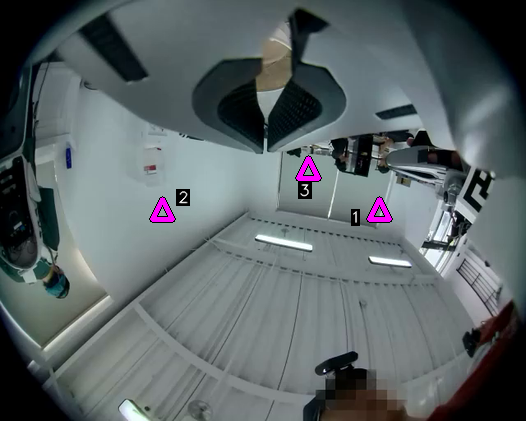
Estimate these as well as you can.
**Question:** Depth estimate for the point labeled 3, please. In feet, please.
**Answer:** 11.3

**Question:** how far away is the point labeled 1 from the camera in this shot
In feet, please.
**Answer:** 10.0

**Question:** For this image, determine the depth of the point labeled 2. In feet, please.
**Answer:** 5.0

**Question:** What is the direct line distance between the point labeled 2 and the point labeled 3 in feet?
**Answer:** 11.8

